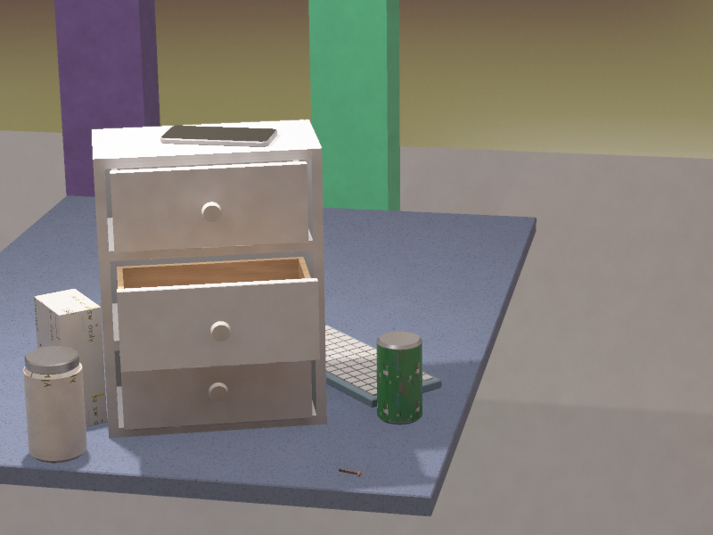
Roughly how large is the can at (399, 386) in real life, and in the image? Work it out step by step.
True span ≈ 13.2 cm
Endpoints: (399, 332), (399, 423)
Span in the image = 423 - 332 = 91 px
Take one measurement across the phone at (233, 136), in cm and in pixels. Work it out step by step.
True span ≈ 15.8 cm
Endpoints: (164, 134), (275, 138)
Span in the image = sqrt((275 - 164)^2 + (138 - 134)^2) = 111 px
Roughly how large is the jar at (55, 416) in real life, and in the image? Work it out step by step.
True span ≈ 16.0 cm
Endpoints: (51, 346), (58, 461)
Span in the image = sqrt((58 - 51)^2 + (461 - 346)^2) = 115 px
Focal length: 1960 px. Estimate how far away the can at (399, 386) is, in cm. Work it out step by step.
Distance from the camera = focal length * true span / span in the image = 1960 * 13.2 / 91 = 284.3 cm
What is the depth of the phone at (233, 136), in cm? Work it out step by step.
Distance from the camera = focal length * true span / span in the image = 1960 * 15.8 / 111 = 279.0 cm
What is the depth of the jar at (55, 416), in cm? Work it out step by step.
Distance from the camera = focal length * true span / span in the image = 1960 * 16.0 / 115 = 272.7 cm
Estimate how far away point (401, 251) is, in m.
3.581
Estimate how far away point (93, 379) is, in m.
2.811
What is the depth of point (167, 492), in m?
2.668
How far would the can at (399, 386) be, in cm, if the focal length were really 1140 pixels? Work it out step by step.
Distance from the camera = focal length * true span / span in the image = 1140 * 13.2 / 91 = 165.4 cm
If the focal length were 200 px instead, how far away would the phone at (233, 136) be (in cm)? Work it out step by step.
Distance from the camera = focal length * true span / span in the image = 200 * 15.8 / 111 = 28.5 cm
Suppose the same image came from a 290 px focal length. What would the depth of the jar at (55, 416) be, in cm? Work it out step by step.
Distance from the camera = focal length * true span / span in the image = 290 * 16.0 / 115 = 40.3 cm
